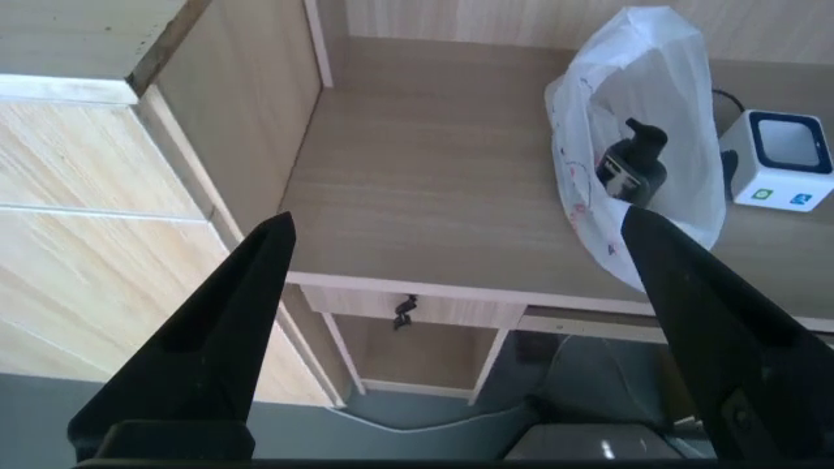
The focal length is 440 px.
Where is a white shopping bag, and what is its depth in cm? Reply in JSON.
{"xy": [678, 78], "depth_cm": 55.2}
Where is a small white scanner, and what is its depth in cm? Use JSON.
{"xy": [789, 160], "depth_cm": 52.6}
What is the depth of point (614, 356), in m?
1.17
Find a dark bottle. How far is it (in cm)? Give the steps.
Pixel: (632, 156)
Edges: (608, 148), (665, 177)
Size in pixels = sqrt((665 - 608)^2 + (177 - 148)^2) = 64 px
Real size: about 6.5 cm
Depth = focal length * real size / size in pixels = 440 * 6.5 / 64 = 44.7 cm
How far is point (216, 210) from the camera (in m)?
0.41
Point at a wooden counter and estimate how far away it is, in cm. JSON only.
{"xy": [417, 170], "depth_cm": 58.6}
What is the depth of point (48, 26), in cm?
31.0
